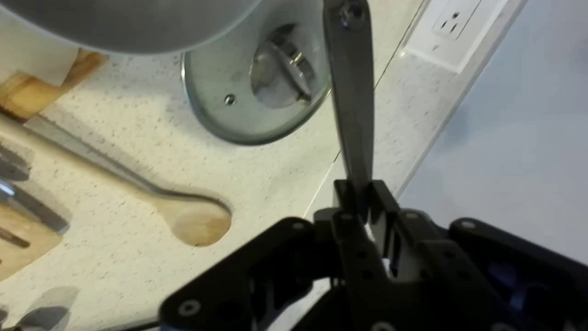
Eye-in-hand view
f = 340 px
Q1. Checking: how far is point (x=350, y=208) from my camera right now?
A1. It's about 14 cm away.

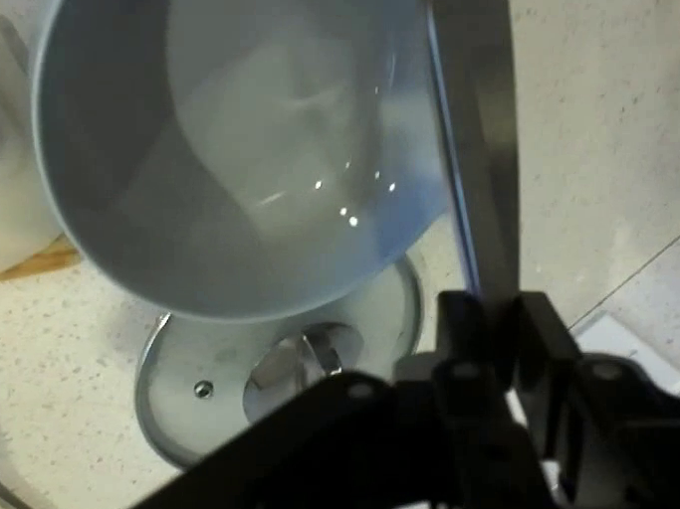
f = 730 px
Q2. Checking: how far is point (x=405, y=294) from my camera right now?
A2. It's about 43 cm away.

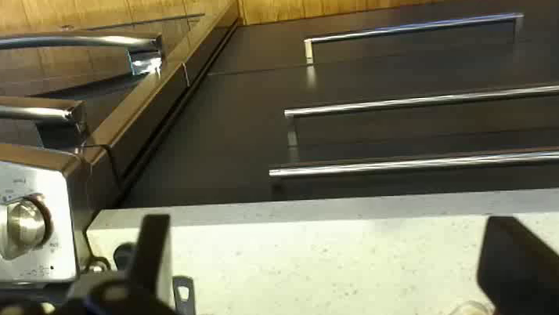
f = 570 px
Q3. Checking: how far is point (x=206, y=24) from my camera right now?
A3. It's about 110 cm away.

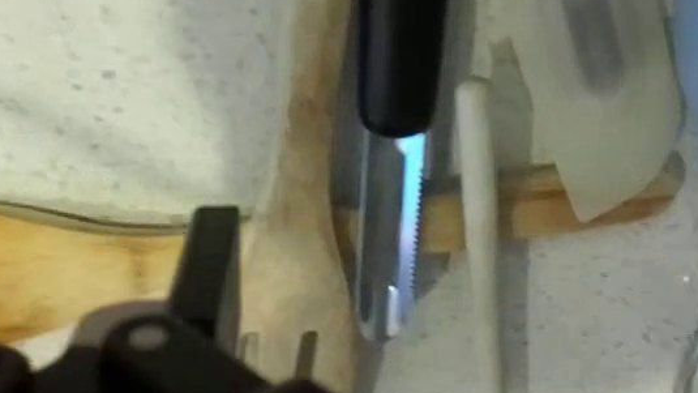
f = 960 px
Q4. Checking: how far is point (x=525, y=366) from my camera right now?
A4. It's about 38 cm away.

